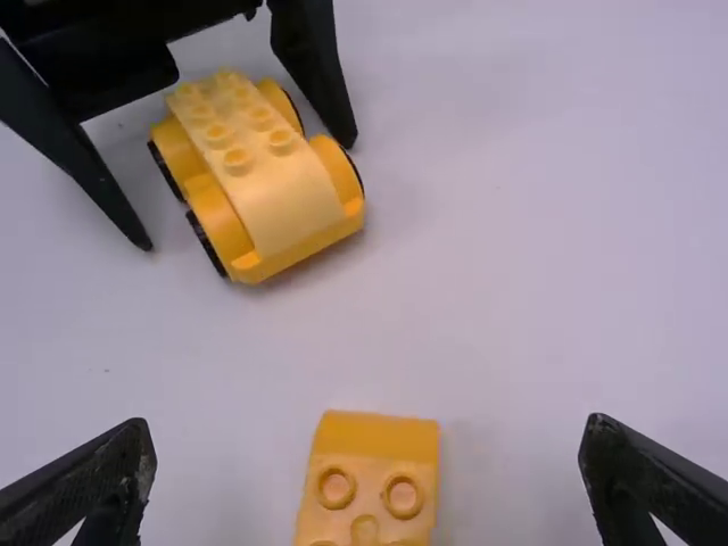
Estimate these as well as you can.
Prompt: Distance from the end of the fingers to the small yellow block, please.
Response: 0.017 m.

